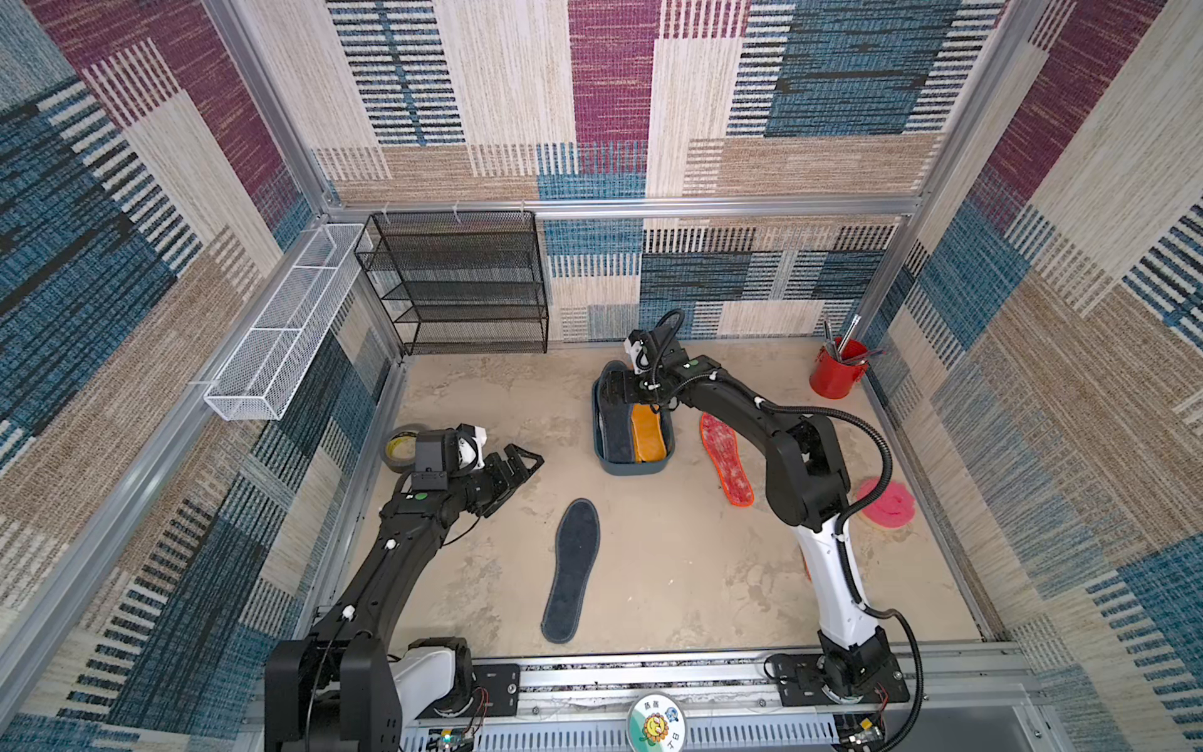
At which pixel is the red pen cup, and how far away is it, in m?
(836, 368), 1.050 m
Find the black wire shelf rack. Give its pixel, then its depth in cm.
(447, 278), 110.5 cm
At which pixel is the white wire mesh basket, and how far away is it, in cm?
(265, 370), 73.0 cm
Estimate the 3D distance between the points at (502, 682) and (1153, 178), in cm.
110.2
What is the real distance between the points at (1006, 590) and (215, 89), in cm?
148.1
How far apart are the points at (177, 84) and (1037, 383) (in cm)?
130.1
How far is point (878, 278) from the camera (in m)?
1.083
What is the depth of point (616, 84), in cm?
79.5
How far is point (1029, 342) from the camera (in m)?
0.740
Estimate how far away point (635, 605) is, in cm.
83.1
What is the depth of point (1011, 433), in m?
0.783
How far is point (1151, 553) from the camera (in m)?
0.584
